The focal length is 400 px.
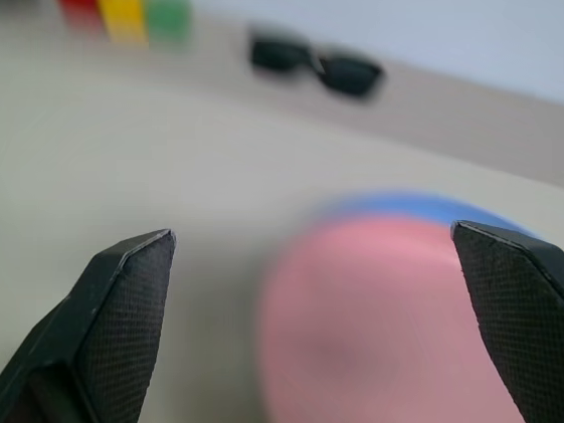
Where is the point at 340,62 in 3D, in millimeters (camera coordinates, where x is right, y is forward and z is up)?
(61, 416, 155)

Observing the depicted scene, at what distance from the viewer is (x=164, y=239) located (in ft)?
0.310

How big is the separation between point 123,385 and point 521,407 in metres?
0.074

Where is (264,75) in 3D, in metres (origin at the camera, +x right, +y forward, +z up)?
(-0.018, 0.419, 0.143)

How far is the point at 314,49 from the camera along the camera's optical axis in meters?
0.511

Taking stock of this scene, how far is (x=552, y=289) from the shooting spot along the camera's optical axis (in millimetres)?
66

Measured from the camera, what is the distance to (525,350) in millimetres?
73

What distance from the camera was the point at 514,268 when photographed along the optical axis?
0.076m

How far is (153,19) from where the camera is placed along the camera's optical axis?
411 millimetres

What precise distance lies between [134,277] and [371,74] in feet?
1.305

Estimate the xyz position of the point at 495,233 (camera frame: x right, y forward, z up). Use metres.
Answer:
(0.046, 0.086, -0.005)

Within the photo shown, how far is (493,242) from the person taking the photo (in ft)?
0.277

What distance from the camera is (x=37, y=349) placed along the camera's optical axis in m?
0.056

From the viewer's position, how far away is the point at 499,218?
265 millimetres
